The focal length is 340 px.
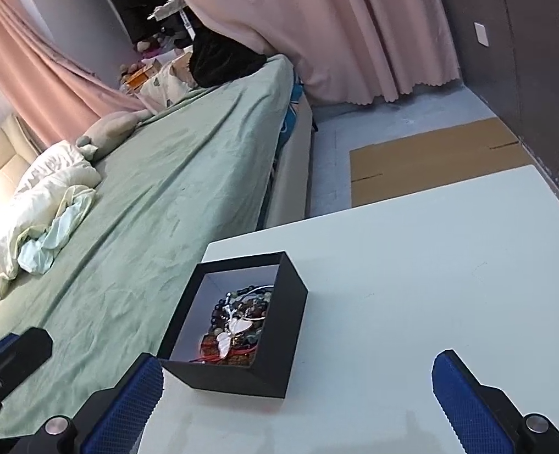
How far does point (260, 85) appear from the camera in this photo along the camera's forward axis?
3.741ft

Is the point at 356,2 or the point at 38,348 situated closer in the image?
the point at 38,348

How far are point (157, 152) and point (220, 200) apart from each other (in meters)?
0.581

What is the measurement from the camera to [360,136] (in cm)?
150.7

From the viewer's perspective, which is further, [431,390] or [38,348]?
[431,390]

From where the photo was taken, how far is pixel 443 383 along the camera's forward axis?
0.299ft

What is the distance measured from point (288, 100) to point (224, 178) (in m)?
0.697

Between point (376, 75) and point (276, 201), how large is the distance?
1.071 m

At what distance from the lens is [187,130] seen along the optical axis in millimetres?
1109

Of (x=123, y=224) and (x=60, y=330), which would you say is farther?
(x=123, y=224)

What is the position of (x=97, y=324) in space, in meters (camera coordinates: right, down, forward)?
(-0.288, 0.146, 0.460)

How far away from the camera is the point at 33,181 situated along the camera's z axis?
3.790 feet

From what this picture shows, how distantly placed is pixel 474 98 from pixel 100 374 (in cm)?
175.6

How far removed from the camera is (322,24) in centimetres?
138.8

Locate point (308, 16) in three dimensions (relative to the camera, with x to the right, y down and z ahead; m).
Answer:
(0.122, -1.013, 1.388)

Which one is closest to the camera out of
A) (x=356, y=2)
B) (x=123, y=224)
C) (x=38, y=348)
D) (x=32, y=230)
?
(x=38, y=348)

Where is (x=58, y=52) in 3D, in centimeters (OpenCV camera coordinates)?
(-137.9, -112.8, 156.9)

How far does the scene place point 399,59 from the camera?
141.9cm

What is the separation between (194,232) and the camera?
543mm

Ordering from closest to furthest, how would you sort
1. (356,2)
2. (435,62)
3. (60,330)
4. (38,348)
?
(38,348)
(60,330)
(356,2)
(435,62)

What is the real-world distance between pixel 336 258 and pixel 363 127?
53.77 inches

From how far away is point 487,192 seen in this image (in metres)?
0.318

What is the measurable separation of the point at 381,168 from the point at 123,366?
3.703ft
